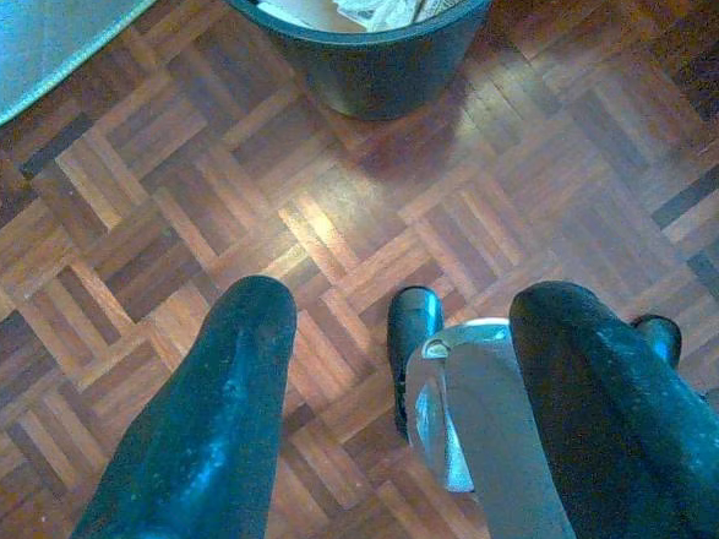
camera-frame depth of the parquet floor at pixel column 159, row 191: 66.6 cm
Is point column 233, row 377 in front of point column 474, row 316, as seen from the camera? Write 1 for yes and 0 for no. 1
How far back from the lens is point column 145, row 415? 6.1 cm
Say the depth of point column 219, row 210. 66.0 cm
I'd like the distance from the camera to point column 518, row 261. 62.9 cm
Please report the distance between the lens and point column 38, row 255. 67.9 cm
